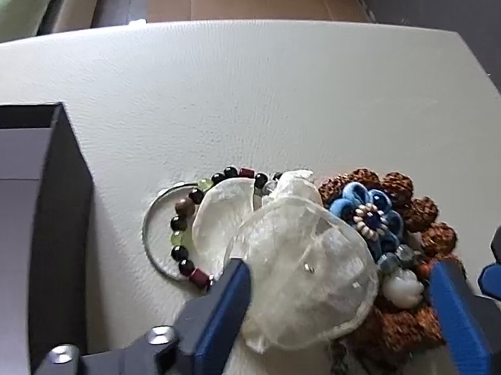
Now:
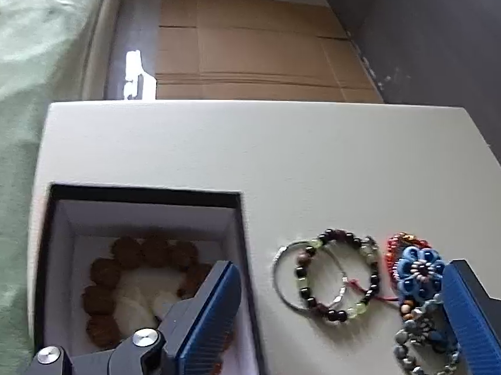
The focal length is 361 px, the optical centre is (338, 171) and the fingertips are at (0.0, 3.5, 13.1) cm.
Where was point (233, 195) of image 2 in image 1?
[52, 108]
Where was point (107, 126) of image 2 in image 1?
[10, 64]
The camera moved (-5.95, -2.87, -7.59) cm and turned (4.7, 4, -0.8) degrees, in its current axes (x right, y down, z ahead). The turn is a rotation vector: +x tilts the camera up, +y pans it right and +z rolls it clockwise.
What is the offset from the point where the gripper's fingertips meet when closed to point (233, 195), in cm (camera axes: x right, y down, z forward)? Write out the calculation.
Match in image 1: (52, 108)
Lens distortion: too large to triangulate
Depth by eye ≈ 17.4 cm
Right of the camera = (x - centre x) * depth / focal length = (233 - 338) * 17.4 / 361 = -5.1 cm
Down from the camera = (y - centre y) * depth / focal length = (195 - 171) * 17.4 / 361 = 1.2 cm
Offset = (right, down, depth) - fingertips = (-5.1, 1.2, 17.4) - (0.0, 3.5, 13.1) = (-5.1, -2.3, 4.3) cm
Would the fingertips close on that exact spot? no
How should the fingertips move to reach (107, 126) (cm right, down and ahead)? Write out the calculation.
Match in image 1: (10, 64)
Lens distortion: too large to triangulate
Depth by eye ≈ 22.4 cm
Right of the camera ≈ -16.8 cm
Down from the camera ≈ -3.3 cm
Offset = (right, down, depth) - fingertips = (-16.8, -3.3, 22.4) - (0.0, 3.5, 13.1) = (-16.8, -6.8, 9.3) cm
Would the fingertips close on that exact spot? no
